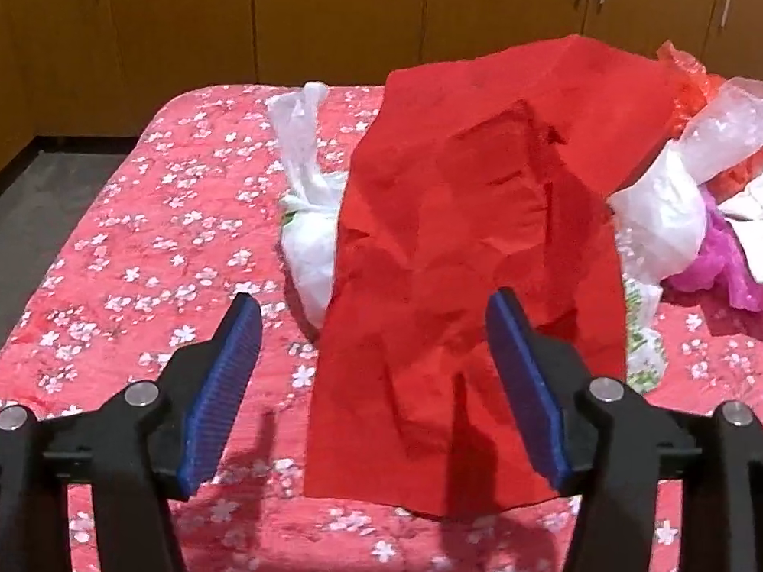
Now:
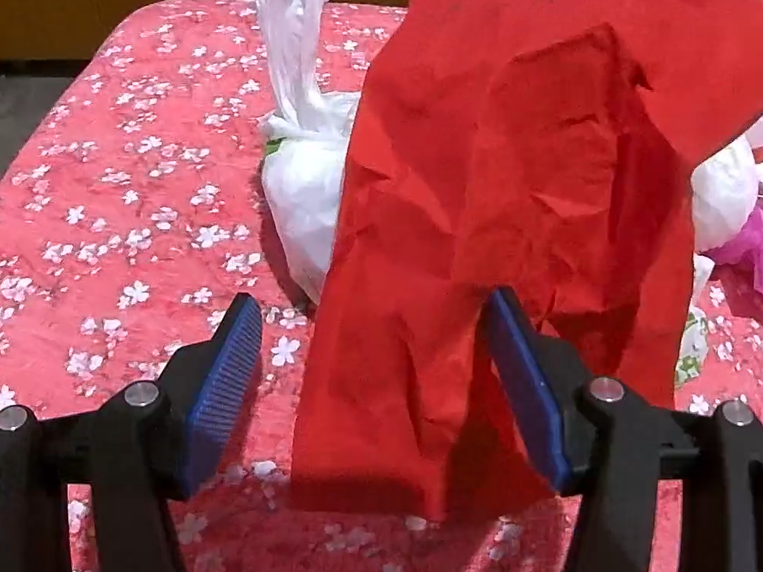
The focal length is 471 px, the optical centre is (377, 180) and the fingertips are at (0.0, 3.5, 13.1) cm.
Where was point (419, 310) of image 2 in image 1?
[396, 333]
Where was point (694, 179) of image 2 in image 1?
[634, 215]
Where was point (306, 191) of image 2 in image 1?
[312, 250]
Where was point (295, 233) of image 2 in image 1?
[305, 283]
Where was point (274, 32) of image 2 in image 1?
[283, 129]
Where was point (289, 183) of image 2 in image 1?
[300, 245]
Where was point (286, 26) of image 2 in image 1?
[292, 124]
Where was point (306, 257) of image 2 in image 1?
[314, 301]
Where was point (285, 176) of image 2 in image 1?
[297, 240]
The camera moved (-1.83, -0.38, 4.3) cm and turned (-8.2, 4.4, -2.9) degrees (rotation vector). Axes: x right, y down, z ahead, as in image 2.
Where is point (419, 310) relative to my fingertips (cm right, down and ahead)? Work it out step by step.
In image 1: (396, 333)
Lens distortion: small
With the camera's turn undone = (396, 333) rotated by (8.2, -4.4, 2.9) degrees = (354, 261)
Parallax in x = 354 − 419 = -65 px
Pixels from centre = 354 − 377 = -23 px
Depth = (focal length × move right − pixels from centre × move ahead) / parallax = (471 × (-1.83) − (-23) × 4.3) / (-65) = (-861.93 − (-98.9)) / (-65) = -763.03 / (-65) = 11.7 cm
Right of the camera = (x − centre x) × depth / focal length = (419 − 377) × 11.7 / 471 = 1.0 cm
Down from the camera = (y − centre y) × depth / focal length = (310 − 180) × 11.7 / 471 = 3.2 cm
From the fingertips = (right, down, depth) − fingertips = (1.0, 3.2, 11.7) − (0.0, 3.5, 13.1) = (1.0, -0.3, -1.4) cm
Between the fingers? yes
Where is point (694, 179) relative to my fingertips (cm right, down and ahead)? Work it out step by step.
In image 1: (634, 215)
Lens distortion: too large to triangulate
Depth ≈ 14.9 cm
Right of the camera ≈ 12.0 cm
Down from the camera ≈ 0.0 cm
From the fingertips = (right, down, depth) − fingertips = (12.0, 0.0, 14.9) − (0.0, 3.5, 13.1) = (12.0, -3.5, 1.8) cm
Between the fingers? no
